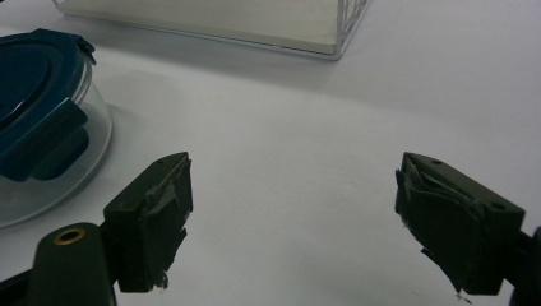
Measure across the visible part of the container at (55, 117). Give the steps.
Actual span ≈ 12.3 cm
Opposite edges: (56, 32), (56, 203)
Span in the image = 203 - 32 = 171 px
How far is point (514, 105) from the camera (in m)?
0.190
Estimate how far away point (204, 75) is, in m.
0.255
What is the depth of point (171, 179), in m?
0.082
